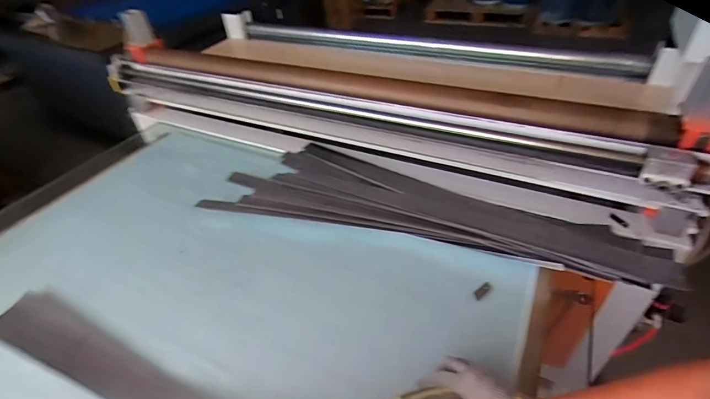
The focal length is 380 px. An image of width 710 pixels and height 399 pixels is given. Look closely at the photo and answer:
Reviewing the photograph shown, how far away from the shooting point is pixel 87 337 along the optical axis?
67.4cm

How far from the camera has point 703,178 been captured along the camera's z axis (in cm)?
71.0

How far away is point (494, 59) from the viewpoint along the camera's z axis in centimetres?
144.5

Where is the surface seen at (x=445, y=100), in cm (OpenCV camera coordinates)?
(22.0, -24.1, 92.2)

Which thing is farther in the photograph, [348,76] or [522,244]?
[348,76]

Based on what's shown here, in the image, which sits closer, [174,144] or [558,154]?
[558,154]

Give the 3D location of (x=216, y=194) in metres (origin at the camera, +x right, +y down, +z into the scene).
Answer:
(-0.369, -0.014, 1.017)

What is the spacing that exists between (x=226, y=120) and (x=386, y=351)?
2.989 feet

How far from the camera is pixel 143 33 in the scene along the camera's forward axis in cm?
135.9

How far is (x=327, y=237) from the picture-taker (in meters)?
0.84

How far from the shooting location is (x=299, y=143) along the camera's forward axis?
1200 millimetres

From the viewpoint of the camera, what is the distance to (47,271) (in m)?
0.84

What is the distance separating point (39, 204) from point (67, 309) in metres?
0.46

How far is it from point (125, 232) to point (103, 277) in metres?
0.11

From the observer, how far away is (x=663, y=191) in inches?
28.24

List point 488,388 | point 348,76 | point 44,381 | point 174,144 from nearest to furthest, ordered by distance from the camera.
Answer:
1. point 488,388
2. point 44,381
3. point 348,76
4. point 174,144

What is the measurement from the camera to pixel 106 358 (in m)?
0.65

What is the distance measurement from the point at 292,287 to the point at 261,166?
436 millimetres

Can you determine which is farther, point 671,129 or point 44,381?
point 671,129

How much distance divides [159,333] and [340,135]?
60.6 centimetres

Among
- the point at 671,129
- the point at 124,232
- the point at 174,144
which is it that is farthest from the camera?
the point at 174,144

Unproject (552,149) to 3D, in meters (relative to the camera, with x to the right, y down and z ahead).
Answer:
(0.412, -0.106, 0.797)

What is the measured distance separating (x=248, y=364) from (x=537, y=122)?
0.76 m
